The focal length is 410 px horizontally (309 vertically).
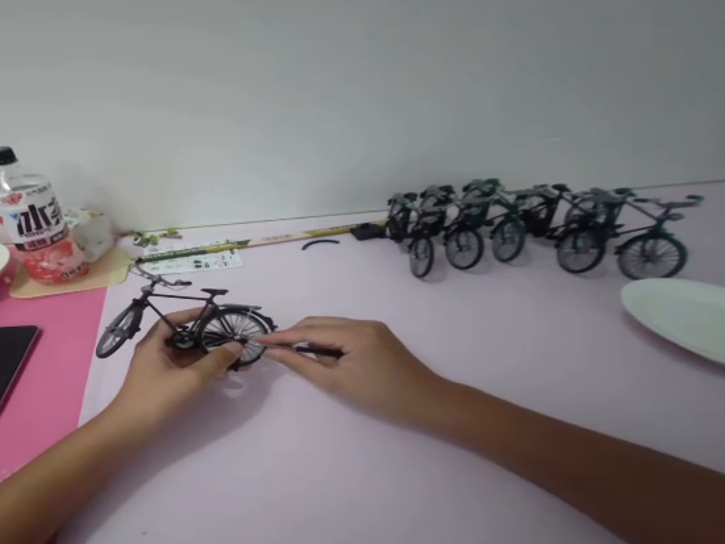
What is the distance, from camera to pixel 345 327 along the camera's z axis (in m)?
0.345

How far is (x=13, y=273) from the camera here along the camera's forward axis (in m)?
0.493

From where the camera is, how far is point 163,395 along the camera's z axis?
267 millimetres

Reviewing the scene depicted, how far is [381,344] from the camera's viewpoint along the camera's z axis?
1.101 ft

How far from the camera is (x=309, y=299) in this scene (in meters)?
0.519

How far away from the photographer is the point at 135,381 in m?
0.272

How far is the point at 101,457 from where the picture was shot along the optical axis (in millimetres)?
227

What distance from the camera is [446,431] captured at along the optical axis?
13.09 inches

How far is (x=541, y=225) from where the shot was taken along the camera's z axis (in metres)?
0.684
